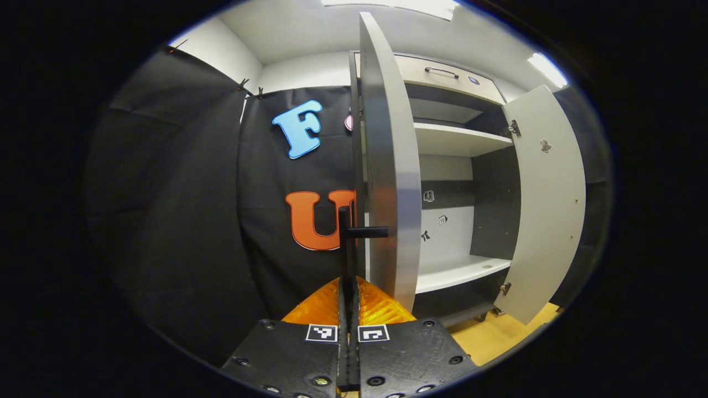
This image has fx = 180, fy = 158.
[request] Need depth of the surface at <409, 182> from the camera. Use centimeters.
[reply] 11.8 centimeters
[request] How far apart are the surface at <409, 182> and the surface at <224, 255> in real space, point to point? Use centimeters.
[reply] 80.2 centimeters
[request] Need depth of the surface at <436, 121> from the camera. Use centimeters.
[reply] 59.6 centimeters
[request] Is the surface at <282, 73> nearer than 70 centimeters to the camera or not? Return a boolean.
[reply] False
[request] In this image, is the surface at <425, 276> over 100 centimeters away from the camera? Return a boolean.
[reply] False
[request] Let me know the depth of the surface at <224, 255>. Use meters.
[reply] 0.585 meters
